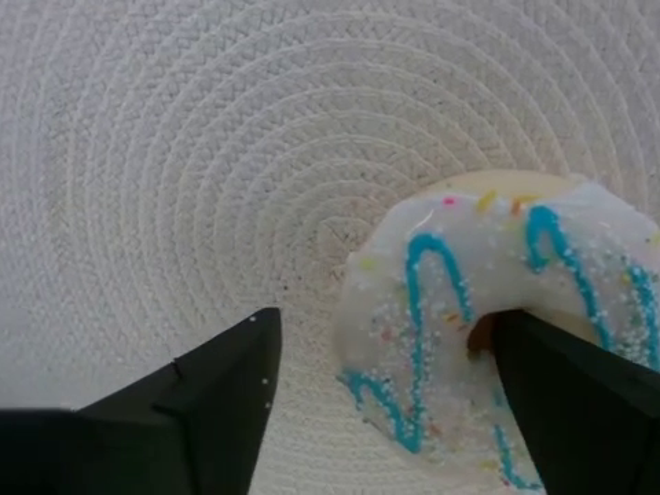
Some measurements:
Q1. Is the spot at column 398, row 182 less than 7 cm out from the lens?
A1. nope

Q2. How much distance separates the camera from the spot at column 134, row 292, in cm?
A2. about 13.9 cm

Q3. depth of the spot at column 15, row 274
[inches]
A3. about 5.6 in

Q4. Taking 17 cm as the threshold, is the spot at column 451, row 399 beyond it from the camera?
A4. nope

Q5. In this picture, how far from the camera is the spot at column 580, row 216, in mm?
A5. about 85 mm

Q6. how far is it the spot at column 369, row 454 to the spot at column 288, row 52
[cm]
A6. about 12.5 cm

